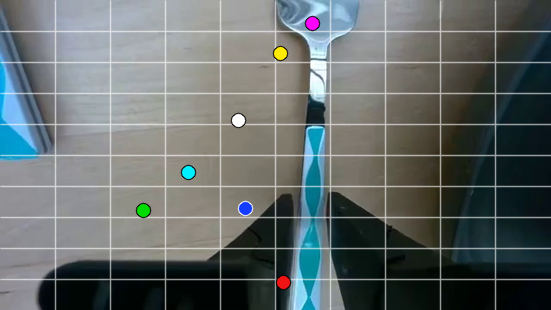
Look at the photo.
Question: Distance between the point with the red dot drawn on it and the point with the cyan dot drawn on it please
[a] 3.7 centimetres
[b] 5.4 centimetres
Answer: b

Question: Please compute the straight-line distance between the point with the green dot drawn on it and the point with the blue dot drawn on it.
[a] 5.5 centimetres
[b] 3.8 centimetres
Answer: b

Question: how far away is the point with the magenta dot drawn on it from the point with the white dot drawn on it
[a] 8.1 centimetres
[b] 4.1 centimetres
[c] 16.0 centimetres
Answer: b

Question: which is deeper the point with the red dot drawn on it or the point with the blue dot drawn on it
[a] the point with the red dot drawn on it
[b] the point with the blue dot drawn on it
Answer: b

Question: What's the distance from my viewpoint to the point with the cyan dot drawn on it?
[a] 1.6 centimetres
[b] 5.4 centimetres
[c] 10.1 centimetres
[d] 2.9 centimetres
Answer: c

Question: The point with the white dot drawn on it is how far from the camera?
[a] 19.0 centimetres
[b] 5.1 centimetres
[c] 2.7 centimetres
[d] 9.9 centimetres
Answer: d

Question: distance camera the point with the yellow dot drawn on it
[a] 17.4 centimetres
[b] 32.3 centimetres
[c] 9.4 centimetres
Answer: c

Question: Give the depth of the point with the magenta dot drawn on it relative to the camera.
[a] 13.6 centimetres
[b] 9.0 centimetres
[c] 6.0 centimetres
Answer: b

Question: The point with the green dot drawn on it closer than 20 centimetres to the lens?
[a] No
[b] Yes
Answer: b

